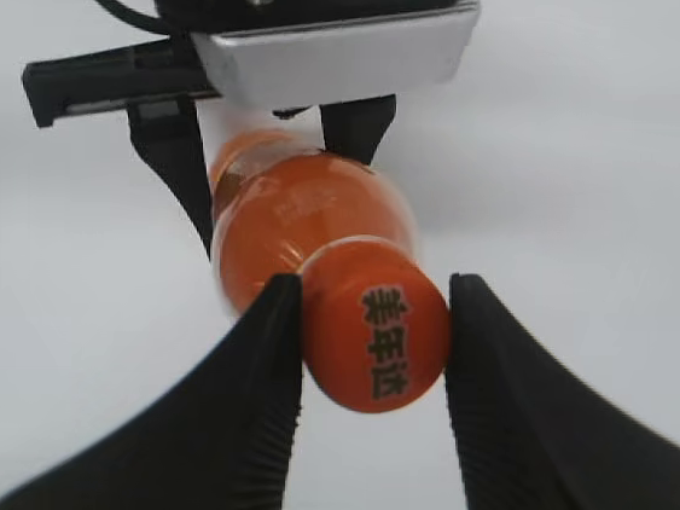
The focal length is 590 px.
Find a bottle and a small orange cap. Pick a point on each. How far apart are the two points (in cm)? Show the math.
Bottle: pixel (303, 210), depth ≈ 15.0 cm
Small orange cap: pixel (376, 317), depth ≈ 10.7 cm
Offset across the image ≈ 2.6 cm
Depth offset = 15.0 - 10.7 = 4.3 cm
Total distance = sqrt(offset across the image^2 + depth offset^2) = sqrt(2.6^2 + 4.3^2) = 5.0 cm
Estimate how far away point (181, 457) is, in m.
0.064
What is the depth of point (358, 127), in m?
0.244
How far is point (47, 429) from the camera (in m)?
0.323
